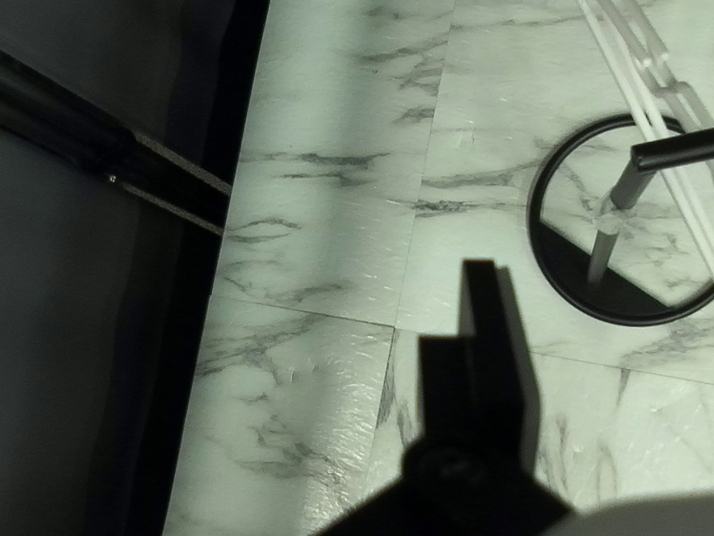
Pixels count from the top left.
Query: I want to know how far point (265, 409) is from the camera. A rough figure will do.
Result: around 0.70 meters
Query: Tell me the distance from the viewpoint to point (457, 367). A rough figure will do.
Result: around 0.13 meters
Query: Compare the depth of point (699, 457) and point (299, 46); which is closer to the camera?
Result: point (699, 457)
